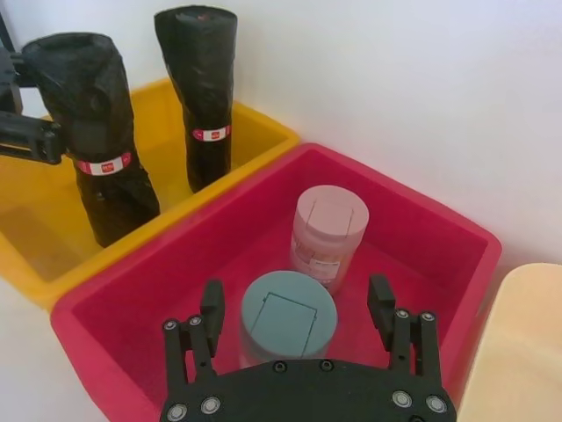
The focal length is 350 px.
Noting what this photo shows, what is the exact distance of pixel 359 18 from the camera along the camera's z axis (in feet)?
0.809

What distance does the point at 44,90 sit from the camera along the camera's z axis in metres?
0.189

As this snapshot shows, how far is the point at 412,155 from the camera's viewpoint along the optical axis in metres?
0.274

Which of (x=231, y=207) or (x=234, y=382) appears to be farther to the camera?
(x=231, y=207)

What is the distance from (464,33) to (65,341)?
0.282m

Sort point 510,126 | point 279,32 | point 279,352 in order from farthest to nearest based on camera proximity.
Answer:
point 279,32, point 510,126, point 279,352

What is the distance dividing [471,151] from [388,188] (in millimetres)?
66

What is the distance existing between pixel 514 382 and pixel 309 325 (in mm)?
182

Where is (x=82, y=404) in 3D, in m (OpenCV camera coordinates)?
(-0.122, 0.118, 0.209)

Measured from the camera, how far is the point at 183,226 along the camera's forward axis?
0.228 metres

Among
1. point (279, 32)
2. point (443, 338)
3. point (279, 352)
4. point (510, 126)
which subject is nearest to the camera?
point (279, 352)

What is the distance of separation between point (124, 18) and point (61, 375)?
39.3 centimetres

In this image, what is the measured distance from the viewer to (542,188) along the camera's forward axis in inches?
8.93

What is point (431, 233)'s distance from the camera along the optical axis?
0.898 feet

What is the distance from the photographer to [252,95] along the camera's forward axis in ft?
1.146

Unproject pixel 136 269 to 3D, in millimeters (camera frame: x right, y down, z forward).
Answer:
(-86, 34, 203)

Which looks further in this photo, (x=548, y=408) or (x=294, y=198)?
(x=294, y=198)

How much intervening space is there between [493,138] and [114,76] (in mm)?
244

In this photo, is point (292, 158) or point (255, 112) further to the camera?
point (255, 112)

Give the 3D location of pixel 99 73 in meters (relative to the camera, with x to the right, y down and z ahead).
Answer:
(-0.102, -0.077, 0.191)

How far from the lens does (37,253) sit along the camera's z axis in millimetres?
278

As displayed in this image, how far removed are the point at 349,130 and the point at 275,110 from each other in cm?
8.3

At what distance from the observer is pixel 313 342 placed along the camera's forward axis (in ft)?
0.532
